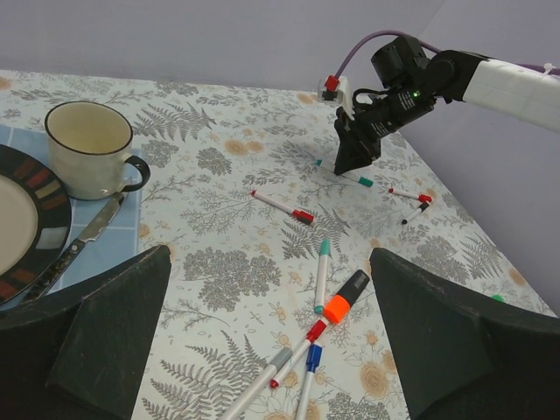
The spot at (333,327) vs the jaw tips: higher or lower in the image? Lower.
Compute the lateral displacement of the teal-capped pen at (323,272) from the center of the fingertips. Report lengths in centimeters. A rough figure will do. 7 right
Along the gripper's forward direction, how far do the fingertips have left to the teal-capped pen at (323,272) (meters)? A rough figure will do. 0.17
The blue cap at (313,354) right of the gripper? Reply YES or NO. YES.
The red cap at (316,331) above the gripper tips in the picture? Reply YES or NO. NO.
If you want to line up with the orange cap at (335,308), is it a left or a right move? right
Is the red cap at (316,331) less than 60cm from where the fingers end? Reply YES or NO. YES.
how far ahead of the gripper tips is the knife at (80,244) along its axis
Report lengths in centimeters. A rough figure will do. 13
